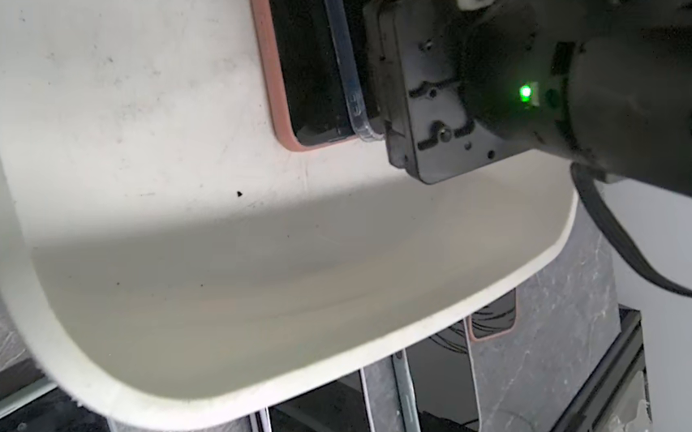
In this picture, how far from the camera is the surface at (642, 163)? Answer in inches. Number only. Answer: 5.4
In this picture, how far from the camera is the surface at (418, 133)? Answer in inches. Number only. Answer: 8.4
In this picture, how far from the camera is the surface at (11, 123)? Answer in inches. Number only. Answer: 7.1
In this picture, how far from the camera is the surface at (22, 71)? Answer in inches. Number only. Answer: 7.2
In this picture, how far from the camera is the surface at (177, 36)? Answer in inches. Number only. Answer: 9.1
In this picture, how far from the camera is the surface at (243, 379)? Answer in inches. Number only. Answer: 6.6
